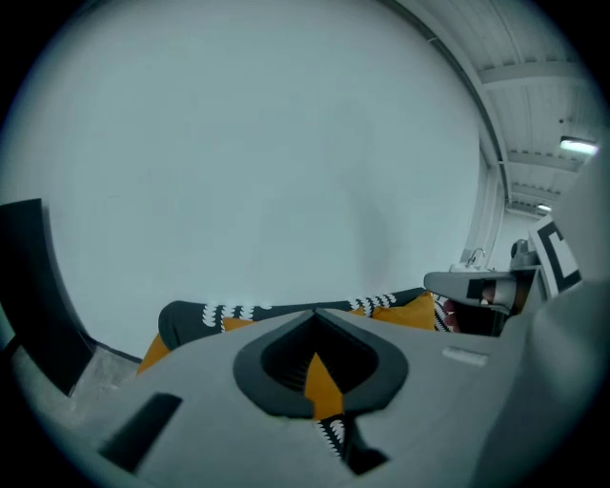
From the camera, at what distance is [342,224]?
52.0 cm

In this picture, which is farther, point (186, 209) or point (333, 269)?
point (333, 269)

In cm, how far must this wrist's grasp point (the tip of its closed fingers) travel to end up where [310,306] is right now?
49.8

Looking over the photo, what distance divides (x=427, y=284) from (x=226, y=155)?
53.2 centimetres

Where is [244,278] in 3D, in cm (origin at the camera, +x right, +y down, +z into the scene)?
(-22.0, 12.5, 46.4)

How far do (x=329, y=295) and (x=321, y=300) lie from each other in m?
0.039

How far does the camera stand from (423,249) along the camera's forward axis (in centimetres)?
73.5

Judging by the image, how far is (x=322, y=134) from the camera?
0.404 metres

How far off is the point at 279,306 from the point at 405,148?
0.862 metres

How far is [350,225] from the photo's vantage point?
531mm

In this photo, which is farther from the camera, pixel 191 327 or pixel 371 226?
pixel 371 226

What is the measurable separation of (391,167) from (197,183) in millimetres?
700

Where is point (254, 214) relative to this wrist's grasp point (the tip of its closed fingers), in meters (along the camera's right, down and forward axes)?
(-0.174, -0.138, 0.310)

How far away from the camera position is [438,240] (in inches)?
30.69

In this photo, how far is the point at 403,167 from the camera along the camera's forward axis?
0.529 m

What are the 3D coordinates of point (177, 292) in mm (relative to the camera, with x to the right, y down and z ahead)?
(-466, 177, 396)

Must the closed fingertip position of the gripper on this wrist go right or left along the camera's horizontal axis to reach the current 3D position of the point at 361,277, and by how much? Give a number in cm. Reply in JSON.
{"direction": "right", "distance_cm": 23.5}

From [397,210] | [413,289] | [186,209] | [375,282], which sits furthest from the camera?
[413,289]

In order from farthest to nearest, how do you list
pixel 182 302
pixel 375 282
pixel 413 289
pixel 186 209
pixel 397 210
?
1. pixel 413 289
2. pixel 375 282
3. pixel 397 210
4. pixel 182 302
5. pixel 186 209

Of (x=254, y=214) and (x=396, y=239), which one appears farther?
(x=396, y=239)

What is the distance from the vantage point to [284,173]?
16.22 inches

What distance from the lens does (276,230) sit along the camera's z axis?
1.493 feet

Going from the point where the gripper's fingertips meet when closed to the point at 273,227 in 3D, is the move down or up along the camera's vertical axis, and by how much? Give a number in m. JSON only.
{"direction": "up", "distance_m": 0.102}

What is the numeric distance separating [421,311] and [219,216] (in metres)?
0.913

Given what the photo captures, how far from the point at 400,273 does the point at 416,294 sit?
0.257 metres

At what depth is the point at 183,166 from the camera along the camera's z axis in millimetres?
313

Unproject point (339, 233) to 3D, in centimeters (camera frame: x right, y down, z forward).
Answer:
(11.6, -3.6, 52.7)
